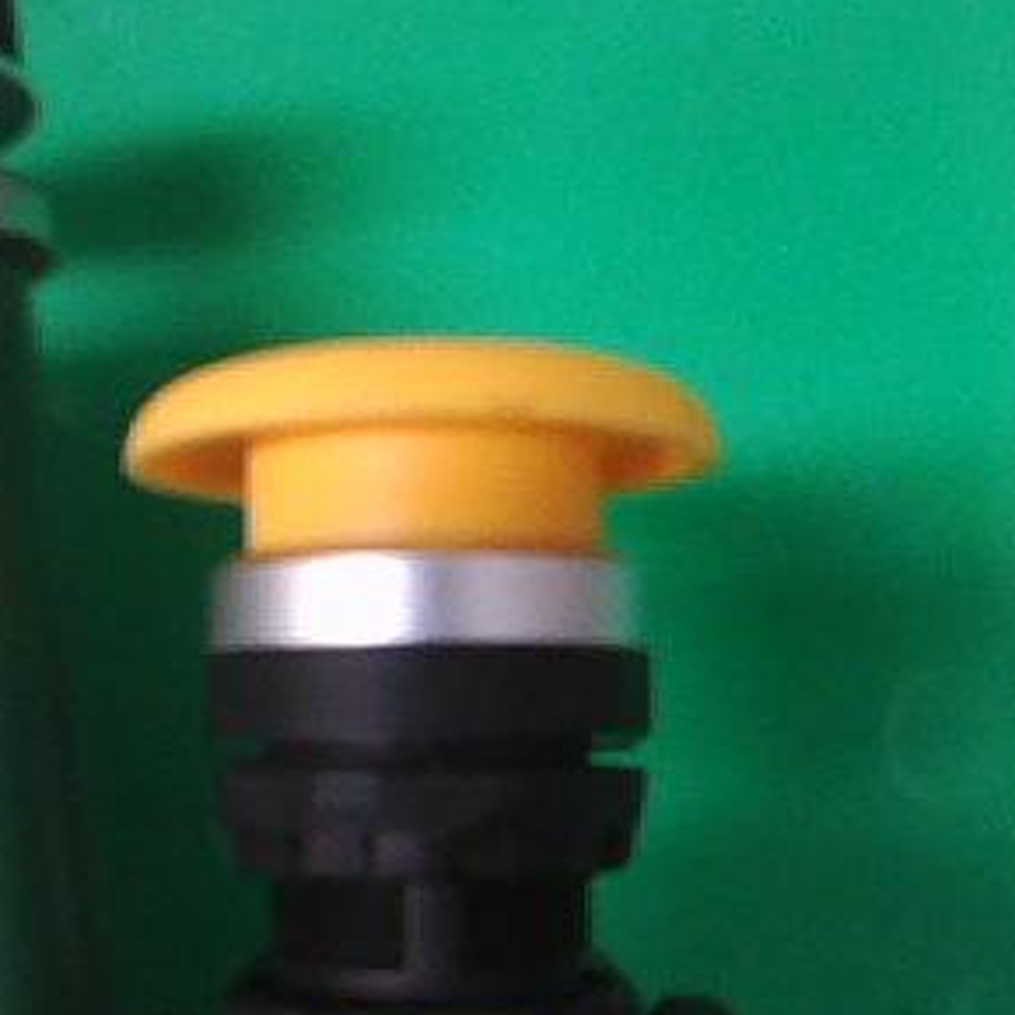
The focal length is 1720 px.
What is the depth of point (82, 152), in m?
0.197
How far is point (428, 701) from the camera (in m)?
0.097
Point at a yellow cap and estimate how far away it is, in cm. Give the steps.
Position in the image: (348, 439)
Edge pixels: (127, 448), (715, 441)
Apparent size = √((715 - 127)² + (448 - 441)²) = 588 px
True size ≈ 3.6 cm
Distance from the camera = focal length · true size / apparent size = 1720 · 3.6 / 588 = 10.5 cm
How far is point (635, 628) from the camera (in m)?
0.107
